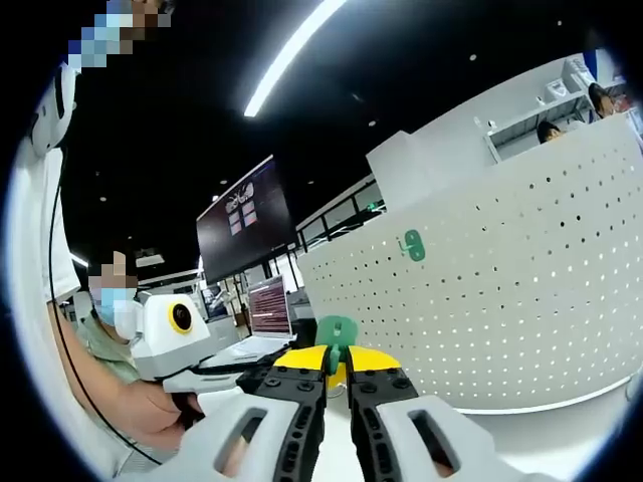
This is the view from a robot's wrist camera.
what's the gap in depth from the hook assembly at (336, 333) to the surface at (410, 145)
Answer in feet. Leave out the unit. 8.1
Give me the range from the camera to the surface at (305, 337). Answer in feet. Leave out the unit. 7.7
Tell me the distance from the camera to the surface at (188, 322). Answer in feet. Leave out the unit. 0.5
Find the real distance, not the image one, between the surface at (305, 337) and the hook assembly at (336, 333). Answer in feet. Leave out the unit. 8.1
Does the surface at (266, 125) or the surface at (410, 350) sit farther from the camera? surface at (266, 125)
